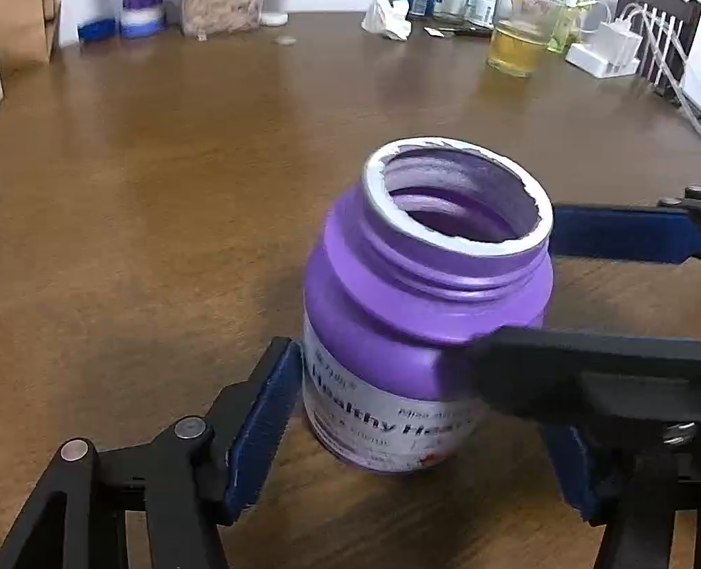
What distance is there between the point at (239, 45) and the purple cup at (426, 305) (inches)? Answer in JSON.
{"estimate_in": 16.9}
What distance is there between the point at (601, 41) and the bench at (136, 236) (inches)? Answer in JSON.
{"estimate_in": 26.6}
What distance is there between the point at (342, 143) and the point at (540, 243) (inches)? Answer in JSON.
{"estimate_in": 8.8}
